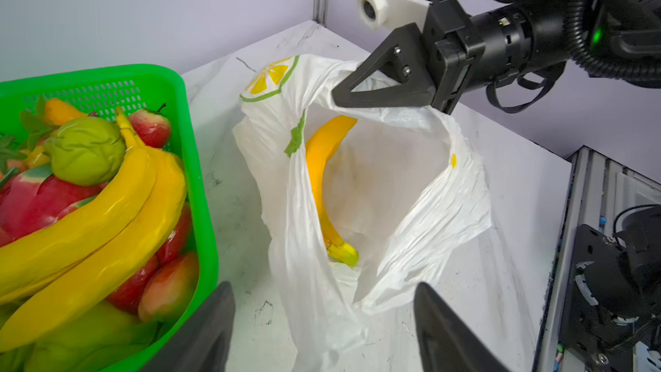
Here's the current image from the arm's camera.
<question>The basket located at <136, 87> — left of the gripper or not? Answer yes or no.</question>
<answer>Yes.</answer>
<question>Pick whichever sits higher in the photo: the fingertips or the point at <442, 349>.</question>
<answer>The fingertips.</answer>
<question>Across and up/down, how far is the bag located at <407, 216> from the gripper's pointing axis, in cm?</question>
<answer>right by 5.4; down by 2.2</answer>
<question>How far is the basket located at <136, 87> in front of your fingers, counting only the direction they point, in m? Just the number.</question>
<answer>0.333</answer>
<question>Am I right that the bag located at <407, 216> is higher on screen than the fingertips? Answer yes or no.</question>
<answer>Yes.</answer>
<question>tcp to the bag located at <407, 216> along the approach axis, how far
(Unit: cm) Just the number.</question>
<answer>6.9</answer>
